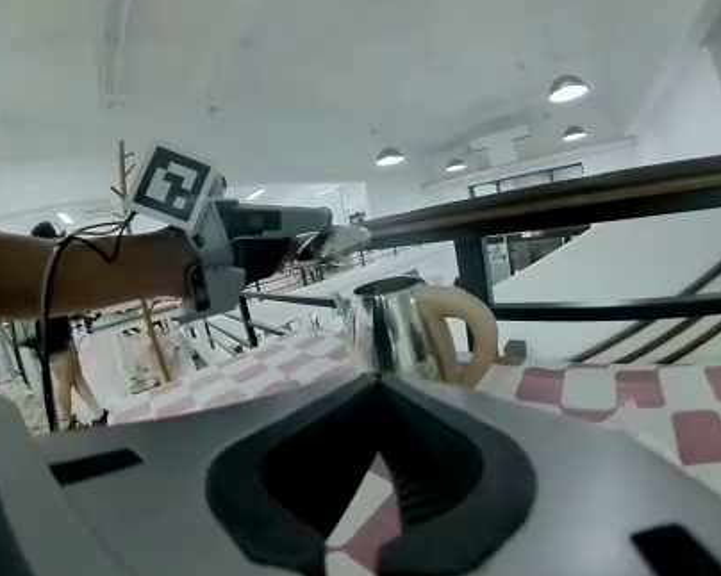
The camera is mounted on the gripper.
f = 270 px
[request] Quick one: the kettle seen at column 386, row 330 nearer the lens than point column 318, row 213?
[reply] No.
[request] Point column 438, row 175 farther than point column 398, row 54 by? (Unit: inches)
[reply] 131 in.
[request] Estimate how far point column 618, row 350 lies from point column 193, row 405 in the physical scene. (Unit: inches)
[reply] 88 in.
